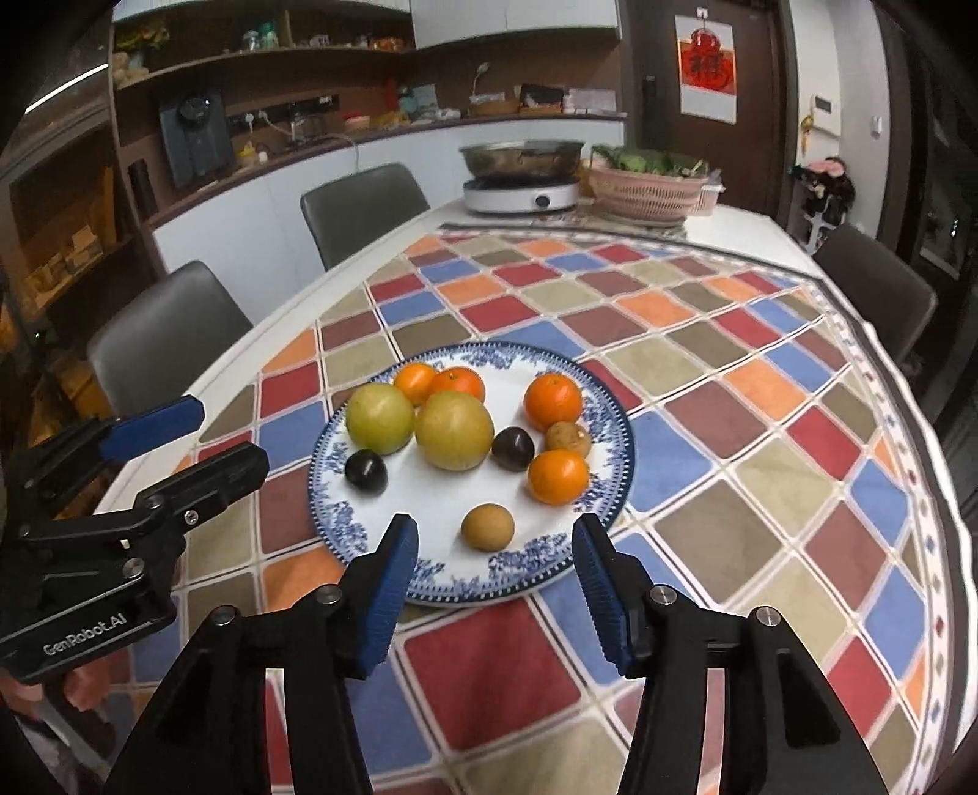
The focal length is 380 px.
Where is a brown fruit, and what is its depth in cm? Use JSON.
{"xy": [487, 527], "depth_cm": 18.7}
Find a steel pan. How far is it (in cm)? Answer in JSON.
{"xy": [522, 161], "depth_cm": 57.1}
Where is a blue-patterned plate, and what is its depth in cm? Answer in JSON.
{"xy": [604, 428], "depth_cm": 24.1}
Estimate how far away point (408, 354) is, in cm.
34.6
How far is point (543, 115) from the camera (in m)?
1.349
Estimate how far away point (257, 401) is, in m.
0.324
